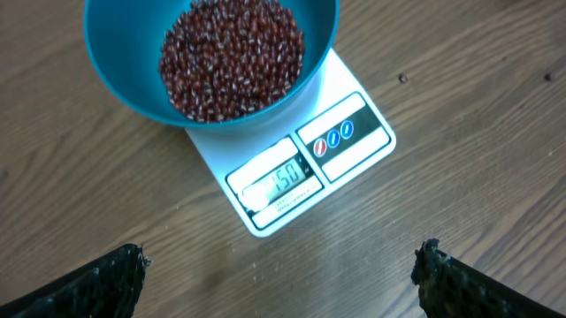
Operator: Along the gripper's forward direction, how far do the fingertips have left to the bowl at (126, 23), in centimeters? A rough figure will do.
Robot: 17cm along the approach axis.
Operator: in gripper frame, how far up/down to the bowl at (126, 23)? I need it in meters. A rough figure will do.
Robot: Move the gripper 0.07m up.
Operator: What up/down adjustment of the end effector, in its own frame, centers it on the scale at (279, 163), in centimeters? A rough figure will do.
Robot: Shift 4cm down.
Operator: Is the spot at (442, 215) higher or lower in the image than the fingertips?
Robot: In the image, the spot at (442, 215) appears higher than the fingertips.
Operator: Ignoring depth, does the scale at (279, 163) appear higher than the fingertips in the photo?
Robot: Yes.
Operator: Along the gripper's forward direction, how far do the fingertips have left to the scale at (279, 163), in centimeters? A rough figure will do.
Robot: 15cm along the approach axis.
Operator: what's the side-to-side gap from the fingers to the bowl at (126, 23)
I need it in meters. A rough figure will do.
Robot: Something like 0.12m to the left.
